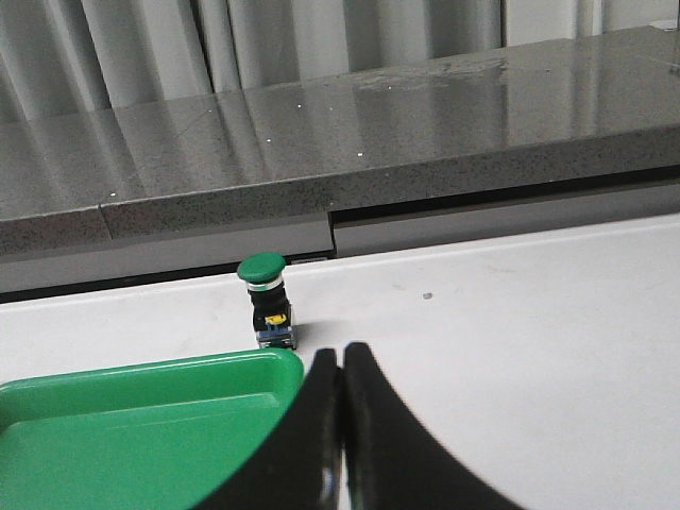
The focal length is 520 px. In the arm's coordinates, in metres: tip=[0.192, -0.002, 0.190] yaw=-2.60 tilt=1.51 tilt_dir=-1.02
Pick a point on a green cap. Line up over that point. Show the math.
Green cap: pixel (260, 268)
Where the gripper would land: below the image
Gap right in the image ~ -0.079 m
Gap up in the image ~ 0.268 m
Image right, in the arm's axes = (cos(yaw), sin(yaw)) = (cos(-2.60), sin(-2.60)) = (-0.857, -0.516)
Image up, in the arm's axes = (-sin(yaw), cos(yaw)) = (0.516, -0.857)
Move = gap right * image right + gap up * image up = -0.079 * (-0.857, -0.516) + 0.268 * (0.516, -0.857) = (0.206, -0.189) m
New position = tip + move = (0.192, -0.002) + (0.206, -0.189) = (0.398, -0.191) m
Length of the move = sqrt(0.206**2 + (-0.189)**2) = 0.280 m
Already lined up (within 0.02 m)? 0.280 >= 0.02, so no
